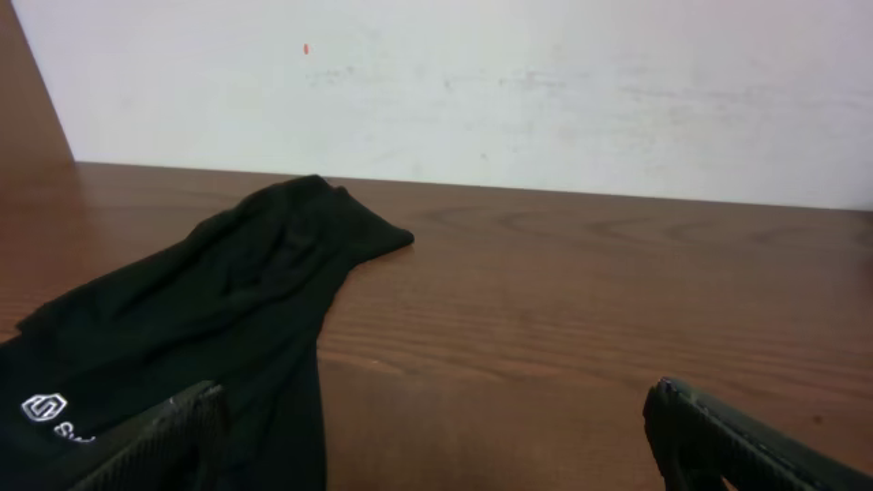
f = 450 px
Prompt: Does dragging the fabric at (205, 314) leftward take it away from the middle of the image?
A. no
B. yes
Response: B

Prompt: To look directly at the logo at (44, 407), should a person sharing the camera's viewpoint turn right or left?
A. left
B. right
Response: A

